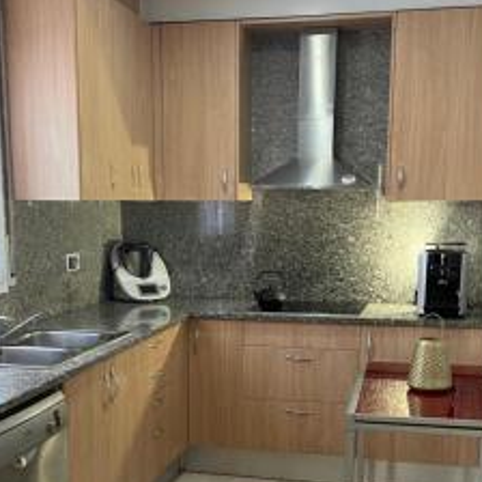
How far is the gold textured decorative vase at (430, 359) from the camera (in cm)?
293.4
